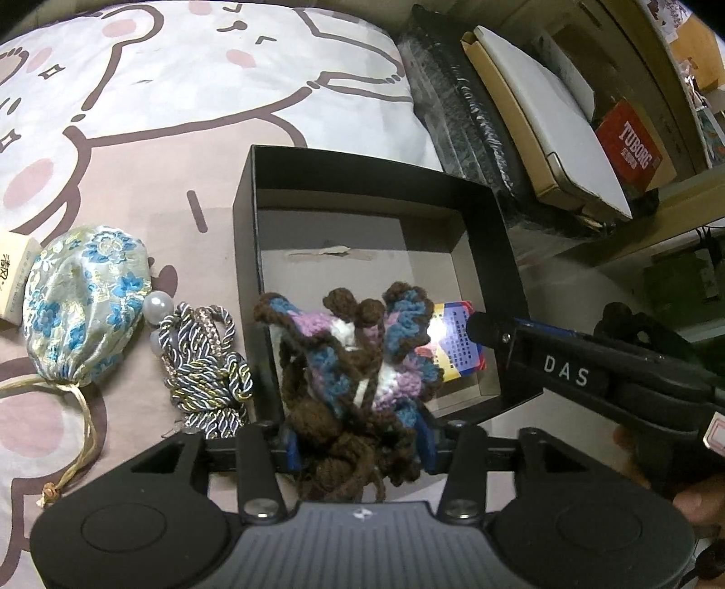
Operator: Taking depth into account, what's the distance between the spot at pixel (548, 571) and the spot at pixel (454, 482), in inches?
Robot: 1.3
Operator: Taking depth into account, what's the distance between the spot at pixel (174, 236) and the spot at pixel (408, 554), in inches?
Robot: 9.3
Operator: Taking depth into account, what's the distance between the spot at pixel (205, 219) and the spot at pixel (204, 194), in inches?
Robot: 0.9
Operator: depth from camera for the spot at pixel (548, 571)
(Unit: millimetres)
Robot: 36
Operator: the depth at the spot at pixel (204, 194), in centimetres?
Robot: 22.4
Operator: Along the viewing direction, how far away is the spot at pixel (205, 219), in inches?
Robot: 8.7
